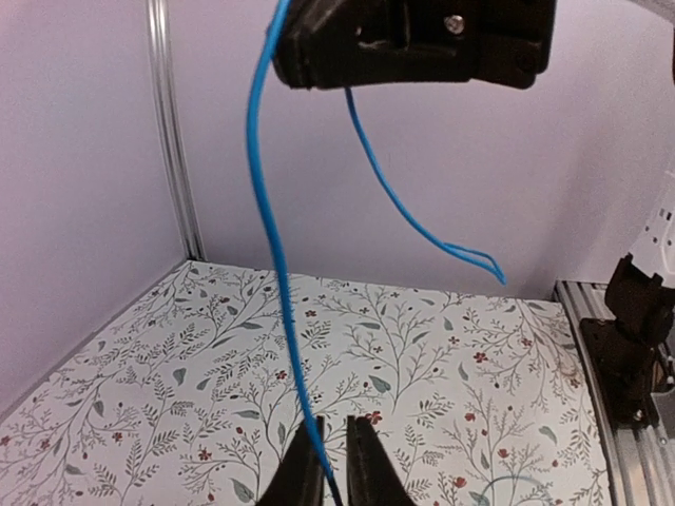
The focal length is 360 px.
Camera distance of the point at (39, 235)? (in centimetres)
~40.4 cm
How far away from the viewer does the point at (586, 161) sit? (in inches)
~17.8 in
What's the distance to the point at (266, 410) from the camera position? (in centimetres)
~36.6 cm
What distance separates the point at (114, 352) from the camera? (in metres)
~0.449 m
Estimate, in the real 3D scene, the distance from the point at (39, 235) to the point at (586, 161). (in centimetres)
~83.2 cm
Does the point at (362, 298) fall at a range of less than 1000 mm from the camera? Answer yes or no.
yes
